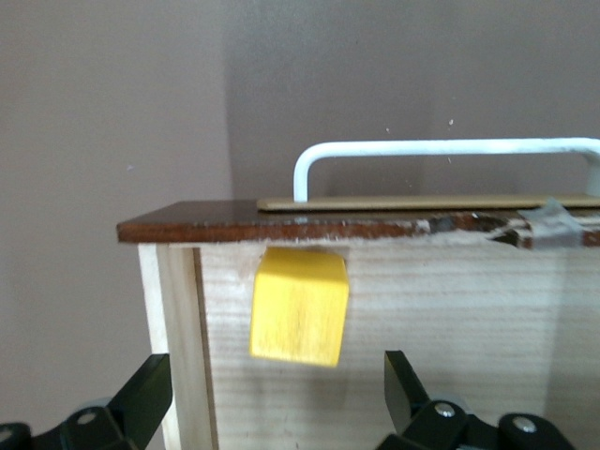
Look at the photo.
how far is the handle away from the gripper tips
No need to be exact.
~18 cm
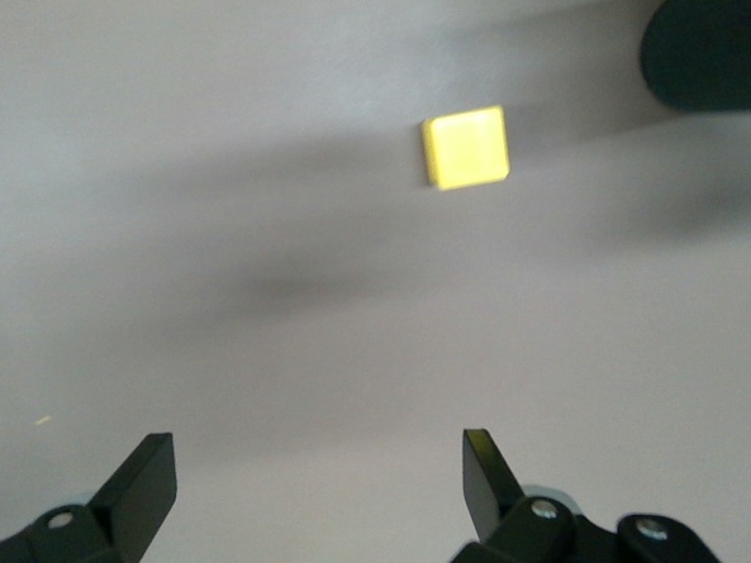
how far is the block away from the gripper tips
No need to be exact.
~25 cm
